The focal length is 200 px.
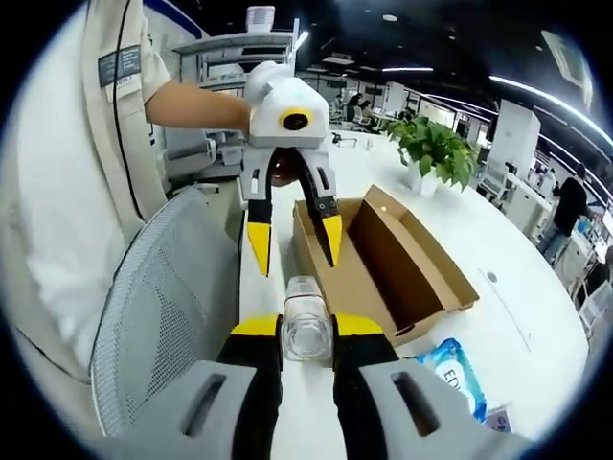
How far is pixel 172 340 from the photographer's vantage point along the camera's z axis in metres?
0.172

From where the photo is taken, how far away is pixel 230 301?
318 mm

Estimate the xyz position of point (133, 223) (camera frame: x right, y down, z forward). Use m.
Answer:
(-0.214, -0.003, 0.180)

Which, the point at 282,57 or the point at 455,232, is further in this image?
the point at 282,57

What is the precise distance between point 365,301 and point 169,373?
31.0cm

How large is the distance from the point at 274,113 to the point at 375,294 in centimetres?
31.7

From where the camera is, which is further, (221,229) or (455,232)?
(455,232)

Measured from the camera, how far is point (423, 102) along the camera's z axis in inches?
176.34

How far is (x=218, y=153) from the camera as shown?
7.872ft

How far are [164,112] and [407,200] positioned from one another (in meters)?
0.713

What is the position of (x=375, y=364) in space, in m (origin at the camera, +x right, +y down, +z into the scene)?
(0.024, 0.049, 0.056)

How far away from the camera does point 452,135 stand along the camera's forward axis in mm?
512

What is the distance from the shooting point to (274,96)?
143mm

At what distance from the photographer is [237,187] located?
7.886 ft

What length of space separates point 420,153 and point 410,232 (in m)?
0.324

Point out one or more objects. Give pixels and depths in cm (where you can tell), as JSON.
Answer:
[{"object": "open shoe box", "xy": [384, 259], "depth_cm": 34.8}, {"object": "beige short-sleeved work shirt", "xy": [67, 173]}]

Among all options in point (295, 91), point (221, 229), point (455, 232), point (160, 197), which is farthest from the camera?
point (455, 232)

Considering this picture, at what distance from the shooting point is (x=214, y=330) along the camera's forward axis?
25.6 cm
